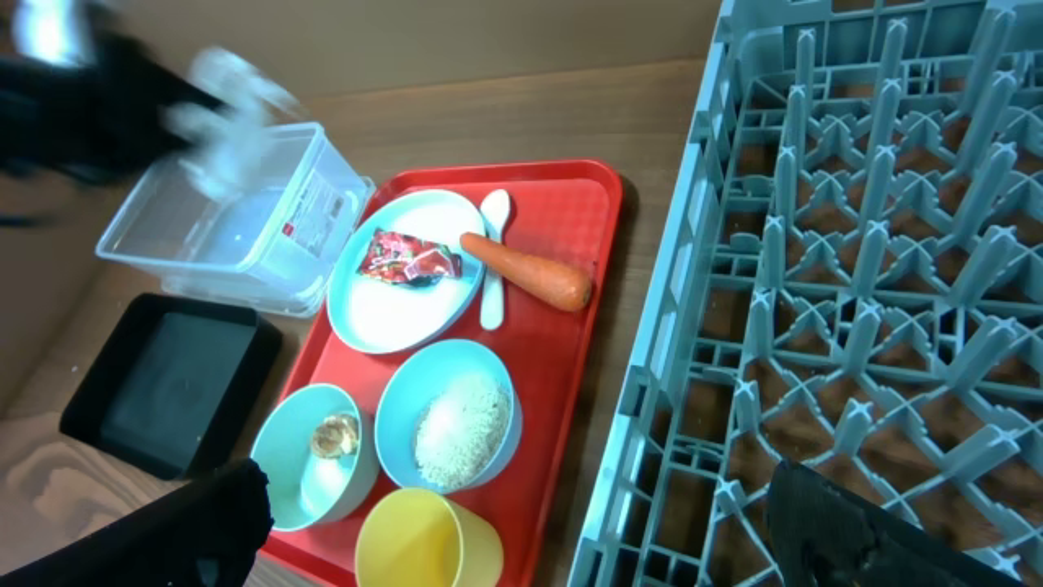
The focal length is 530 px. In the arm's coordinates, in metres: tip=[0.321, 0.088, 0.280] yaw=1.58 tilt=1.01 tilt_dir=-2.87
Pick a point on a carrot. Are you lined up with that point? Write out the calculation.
Carrot: pixel (556, 282)
Spot straight below the gripper: (689, 565)
Error right in the image ≈ -0.071 m
Error up in the image ≈ 0.203 m
Image right, in the arm's axes = (cos(yaw), sin(yaw)) = (cos(1.58), sin(1.58)) = (-0.009, 1.000)
Image up, in the arm's axes = (-sin(yaw), cos(yaw)) = (-1.000, -0.009)
Move = error right × image right + error up × image up = -0.071 × (-0.009, 1.000) + 0.203 × (-1.000, -0.009) = (-0.202, -0.073) m
Target = tip + move = (0.321, 0.088) + (-0.202, -0.073) = (0.119, 0.015) m
Length of the move = √((-0.202)² + (-0.073)²) = 0.215 m
Lined up (within 0.02 m)? 0.215 ≥ 0.02, so no
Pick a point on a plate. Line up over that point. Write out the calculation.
Plate: pixel (388, 317)
Spot straight below the gripper: (689, 565)
Error right in the image ≈ -0.257 m
Error up in the image ≈ 0.223 m
Image right, in the arm's axes = (cos(yaw), sin(yaw)) = (cos(1.58), sin(1.58)) = (-0.009, 1.000)
Image up, in the arm's axes = (-sin(yaw), cos(yaw)) = (-1.000, -0.009)
Move = error right × image right + error up × image up = -0.257 × (-0.009, 1.000) + 0.223 × (-1.000, -0.009) = (-0.221, -0.259) m
Target = tip + move = (0.321, 0.088) + (-0.221, -0.259) = (0.100, -0.171) m
Length of the move = √((-0.221)² + (-0.259)²) = 0.340 m
Lined up to begin with (within 0.02 m)? 0.340 ≥ 0.02, so no
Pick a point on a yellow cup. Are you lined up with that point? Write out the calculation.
Yellow cup: pixel (429, 545)
Spot straight below the gripper: (689, 565)
Error right in the image ≈ -0.166 m
Error up in the image ≈ 0.014 m
Image right, in the arm's axes = (cos(yaw), sin(yaw)) = (cos(1.58), sin(1.58)) = (-0.009, 1.000)
Image up, in the arm's axes = (-sin(yaw), cos(yaw)) = (-1.000, -0.009)
Move = error right × image right + error up × image up = -0.166 × (-0.009, 1.000) + 0.014 × (-1.000, -0.009) = (-0.013, -0.166) m
Target = tip + move = (0.321, 0.088) + (-0.013, -0.166) = (0.308, -0.078) m
Length of the move = √((-0.013)² + (-0.166)²) = 0.167 m
Lined up (within 0.02 m)? 0.167 ≥ 0.02, so no
